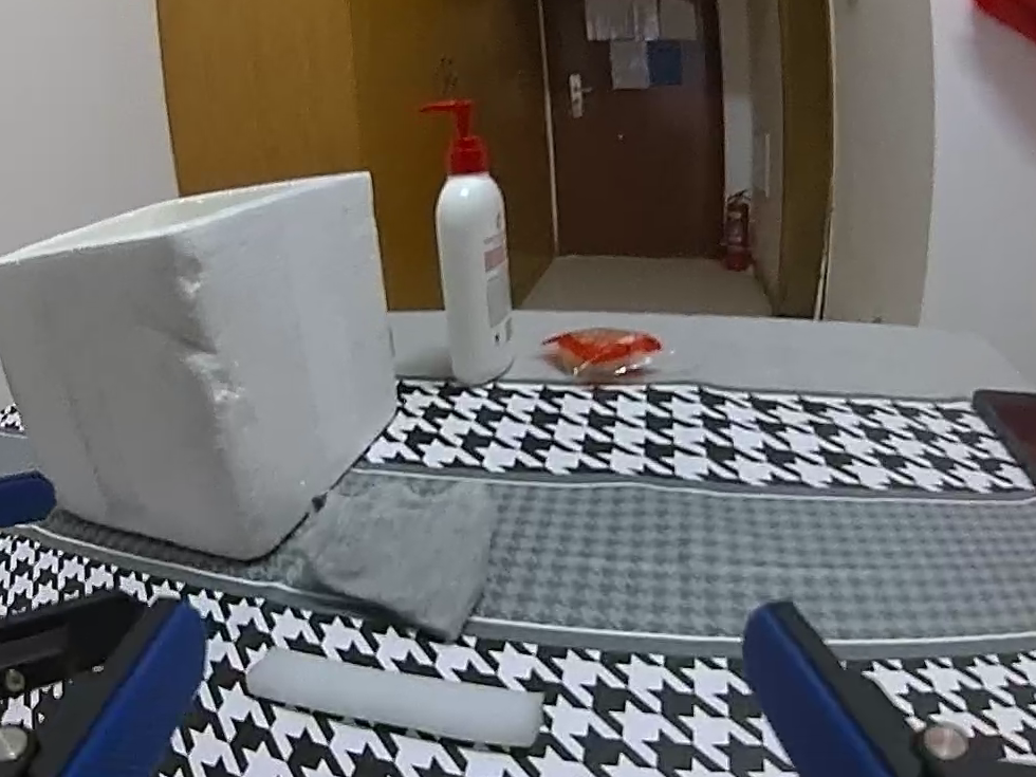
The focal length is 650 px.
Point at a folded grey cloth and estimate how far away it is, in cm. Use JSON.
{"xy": [404, 550], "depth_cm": 27.0}
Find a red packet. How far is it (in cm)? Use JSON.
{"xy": [599, 352], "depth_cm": 44.2}
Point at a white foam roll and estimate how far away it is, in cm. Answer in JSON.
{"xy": [393, 700], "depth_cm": 20.8}
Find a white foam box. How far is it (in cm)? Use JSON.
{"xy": [198, 365], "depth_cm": 24.9}
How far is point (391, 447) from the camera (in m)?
0.391
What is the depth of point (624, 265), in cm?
362.9
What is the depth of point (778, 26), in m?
2.162
